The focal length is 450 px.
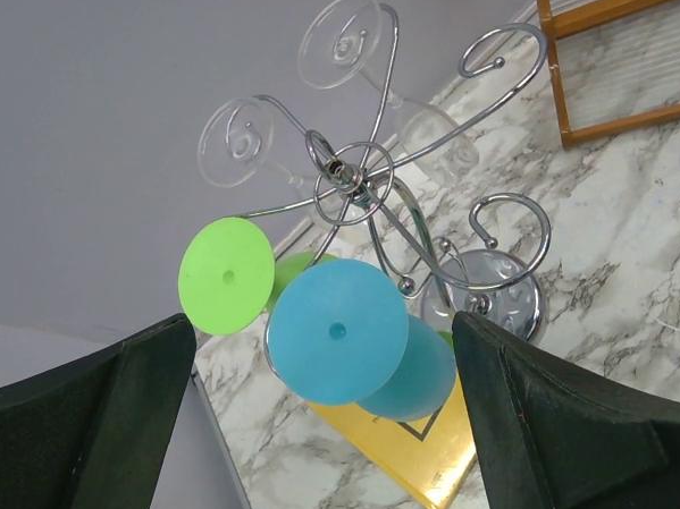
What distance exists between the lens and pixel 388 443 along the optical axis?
1.693 ft

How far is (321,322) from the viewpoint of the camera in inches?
9.09

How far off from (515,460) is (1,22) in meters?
0.508

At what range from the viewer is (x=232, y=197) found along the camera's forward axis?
2.095 ft

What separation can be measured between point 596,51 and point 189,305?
59.5 centimetres

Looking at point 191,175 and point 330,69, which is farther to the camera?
point 191,175

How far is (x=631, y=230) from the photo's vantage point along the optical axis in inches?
18.86

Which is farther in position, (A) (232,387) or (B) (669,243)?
(A) (232,387)

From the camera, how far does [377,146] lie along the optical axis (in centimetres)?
27.6

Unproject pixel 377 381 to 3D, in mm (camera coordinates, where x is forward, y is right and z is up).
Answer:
(207, 18, -60)

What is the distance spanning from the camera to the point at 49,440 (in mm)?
75

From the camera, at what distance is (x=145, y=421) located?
0.111m

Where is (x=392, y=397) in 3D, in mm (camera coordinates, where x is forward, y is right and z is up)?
(291, 34, -94)

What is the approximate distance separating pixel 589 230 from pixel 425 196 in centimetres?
21.6

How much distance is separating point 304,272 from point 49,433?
6.68 inches

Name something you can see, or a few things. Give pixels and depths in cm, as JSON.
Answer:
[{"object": "chrome rack", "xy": [358, 181], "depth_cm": 27.1}]

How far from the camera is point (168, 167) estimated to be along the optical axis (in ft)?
1.832

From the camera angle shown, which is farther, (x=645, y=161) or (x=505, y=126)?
(x=505, y=126)
